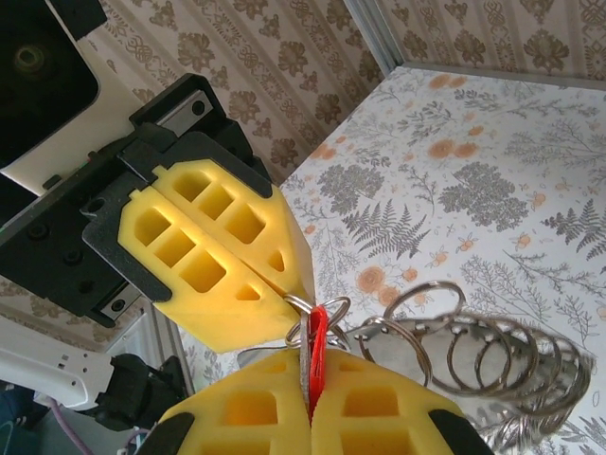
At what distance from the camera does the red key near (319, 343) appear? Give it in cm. 7.7
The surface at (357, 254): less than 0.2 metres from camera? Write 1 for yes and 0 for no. 0
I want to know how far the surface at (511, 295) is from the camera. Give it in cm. 39.1
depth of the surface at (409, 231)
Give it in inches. 20.5
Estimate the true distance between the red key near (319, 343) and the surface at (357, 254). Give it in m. 0.484
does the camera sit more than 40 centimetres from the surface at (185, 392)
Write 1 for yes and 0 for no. 1
